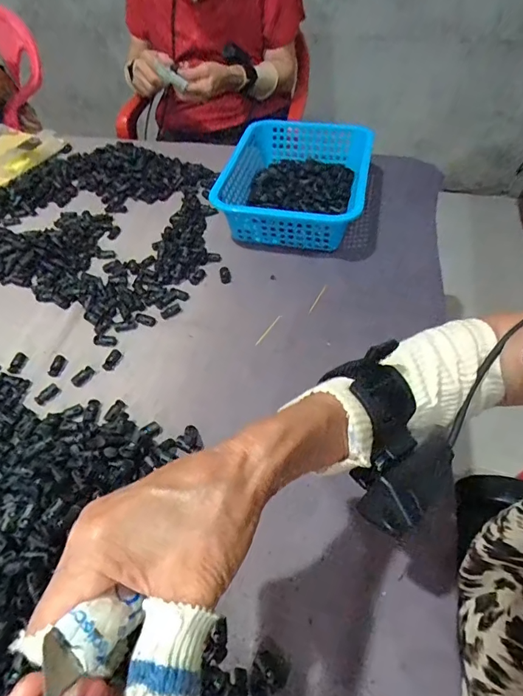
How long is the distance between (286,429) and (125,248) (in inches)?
21.96

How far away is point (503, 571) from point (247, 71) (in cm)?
98.1

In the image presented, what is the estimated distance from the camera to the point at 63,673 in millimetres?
146

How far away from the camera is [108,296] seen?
24.21 inches

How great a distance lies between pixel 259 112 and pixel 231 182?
0.487m

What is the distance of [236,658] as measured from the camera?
0.346 m

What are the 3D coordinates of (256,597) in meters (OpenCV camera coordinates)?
(-0.004, 0.213, 0.376)

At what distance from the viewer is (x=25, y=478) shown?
1.365ft

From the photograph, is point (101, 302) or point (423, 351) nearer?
point (423, 351)

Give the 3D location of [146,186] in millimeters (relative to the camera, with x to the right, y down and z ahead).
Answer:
(-208, -292, 797)

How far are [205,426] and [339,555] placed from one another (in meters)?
0.188

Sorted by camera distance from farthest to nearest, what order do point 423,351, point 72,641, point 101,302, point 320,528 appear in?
point 101,302 > point 320,528 > point 423,351 > point 72,641

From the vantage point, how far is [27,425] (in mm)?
482

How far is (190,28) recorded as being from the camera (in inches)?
37.61

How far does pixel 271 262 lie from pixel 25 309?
35.5 cm

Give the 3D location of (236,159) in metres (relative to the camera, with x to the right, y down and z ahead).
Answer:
(-0.039, -0.303, 0.708)

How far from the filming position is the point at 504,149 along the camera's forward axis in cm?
159.4

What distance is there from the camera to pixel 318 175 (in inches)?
28.74

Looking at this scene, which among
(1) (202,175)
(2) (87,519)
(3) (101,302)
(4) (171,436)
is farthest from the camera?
(1) (202,175)

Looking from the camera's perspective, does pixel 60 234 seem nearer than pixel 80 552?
No

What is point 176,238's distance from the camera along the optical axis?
0.690m
